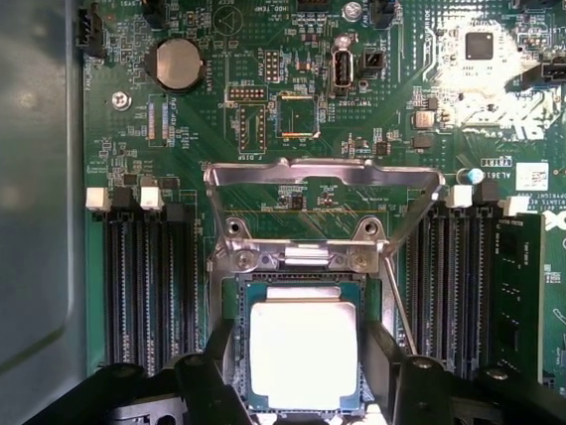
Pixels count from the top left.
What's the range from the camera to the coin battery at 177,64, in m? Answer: About 0.153 m.
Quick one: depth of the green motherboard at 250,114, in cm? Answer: About 15.9 cm.
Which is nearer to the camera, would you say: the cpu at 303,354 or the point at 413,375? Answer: The point at 413,375.
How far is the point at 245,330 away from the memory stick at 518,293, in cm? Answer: About 10.2 cm.
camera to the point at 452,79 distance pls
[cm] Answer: About 16.0 cm.
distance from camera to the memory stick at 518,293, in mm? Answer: About 142 mm.
